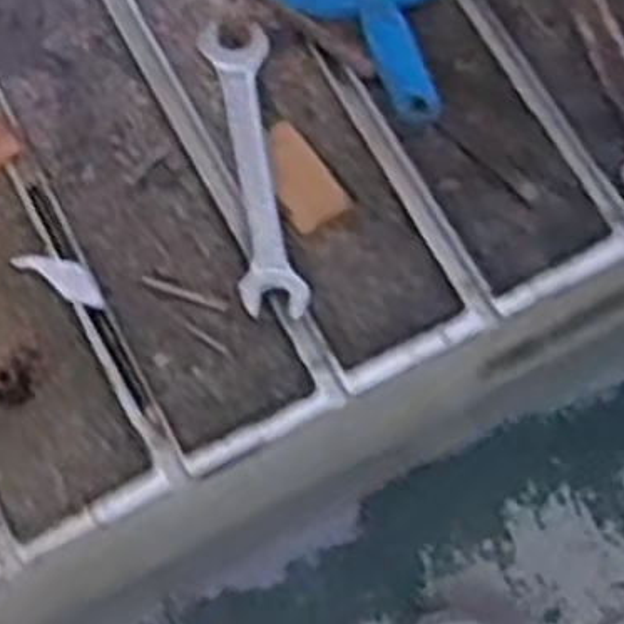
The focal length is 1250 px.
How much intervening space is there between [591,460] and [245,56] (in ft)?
2.799

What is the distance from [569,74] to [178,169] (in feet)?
0.815

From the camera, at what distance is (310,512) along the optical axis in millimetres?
1428

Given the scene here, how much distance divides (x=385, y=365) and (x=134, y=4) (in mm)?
282

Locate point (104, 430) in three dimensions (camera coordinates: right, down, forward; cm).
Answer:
(-11.5, 6.6, 69.8)

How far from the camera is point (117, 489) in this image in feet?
2.255

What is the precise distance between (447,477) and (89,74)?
32.16 inches

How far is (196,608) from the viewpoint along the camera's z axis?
1.410 m

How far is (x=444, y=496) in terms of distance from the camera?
1447 mm

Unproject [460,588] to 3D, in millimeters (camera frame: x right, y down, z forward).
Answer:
(166, 307, 1428)

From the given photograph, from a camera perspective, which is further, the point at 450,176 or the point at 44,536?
the point at 450,176

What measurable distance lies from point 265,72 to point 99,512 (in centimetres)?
28.2

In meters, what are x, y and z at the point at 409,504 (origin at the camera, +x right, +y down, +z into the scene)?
(0.110, 0.218, 1.445)

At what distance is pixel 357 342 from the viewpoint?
2.354 ft

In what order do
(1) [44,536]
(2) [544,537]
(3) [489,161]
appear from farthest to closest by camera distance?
(2) [544,537] → (3) [489,161] → (1) [44,536]

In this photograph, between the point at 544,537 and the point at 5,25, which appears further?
the point at 544,537

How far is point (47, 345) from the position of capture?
0.713 metres

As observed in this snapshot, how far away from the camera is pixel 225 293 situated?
0.715 m

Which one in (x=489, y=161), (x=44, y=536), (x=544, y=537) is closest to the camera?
(x=44, y=536)

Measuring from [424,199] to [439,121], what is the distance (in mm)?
48

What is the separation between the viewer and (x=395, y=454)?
1451mm

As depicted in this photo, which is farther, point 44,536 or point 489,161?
point 489,161

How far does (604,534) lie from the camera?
1.446m
